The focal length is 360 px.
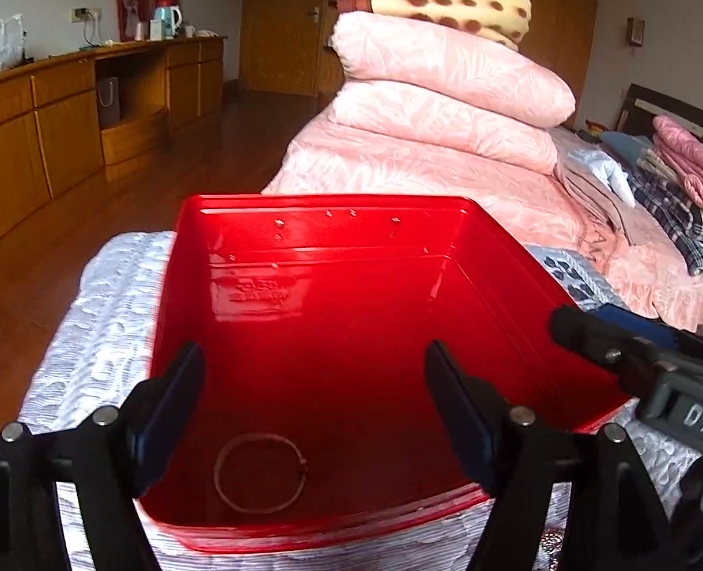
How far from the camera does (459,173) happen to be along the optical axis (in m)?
0.741

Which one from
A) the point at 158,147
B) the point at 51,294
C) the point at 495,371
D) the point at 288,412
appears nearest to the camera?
the point at 288,412

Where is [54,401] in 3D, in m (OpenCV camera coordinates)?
(-0.182, 0.079, 0.155)

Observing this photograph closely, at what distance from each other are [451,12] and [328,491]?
969 mm

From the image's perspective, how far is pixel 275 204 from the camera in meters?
0.263

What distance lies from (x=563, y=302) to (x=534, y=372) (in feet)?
0.186

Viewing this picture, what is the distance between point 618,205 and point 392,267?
78.7 centimetres

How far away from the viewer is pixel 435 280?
0.320 m

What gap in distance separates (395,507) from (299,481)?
0.076 m

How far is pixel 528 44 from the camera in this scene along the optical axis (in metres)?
2.428

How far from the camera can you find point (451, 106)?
2.537 feet

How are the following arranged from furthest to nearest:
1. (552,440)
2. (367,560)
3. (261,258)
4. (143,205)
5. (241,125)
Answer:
1. (241,125)
2. (143,205)
3. (261,258)
4. (367,560)
5. (552,440)

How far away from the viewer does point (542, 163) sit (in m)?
0.826

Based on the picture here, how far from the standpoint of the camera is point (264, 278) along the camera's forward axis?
284 mm

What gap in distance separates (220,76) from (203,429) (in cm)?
284.4

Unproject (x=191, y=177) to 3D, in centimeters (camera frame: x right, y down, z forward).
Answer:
(-77.7, -52.2, 154.9)

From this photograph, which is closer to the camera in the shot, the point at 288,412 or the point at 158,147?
the point at 288,412

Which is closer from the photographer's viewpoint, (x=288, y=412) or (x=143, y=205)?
(x=288, y=412)

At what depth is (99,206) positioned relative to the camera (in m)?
1.226

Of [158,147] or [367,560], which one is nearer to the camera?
[367,560]

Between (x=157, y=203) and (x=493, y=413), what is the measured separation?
1.565 metres

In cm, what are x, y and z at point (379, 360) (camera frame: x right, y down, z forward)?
(1.9, 5.1, 23.6)

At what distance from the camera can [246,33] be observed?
3.039 metres
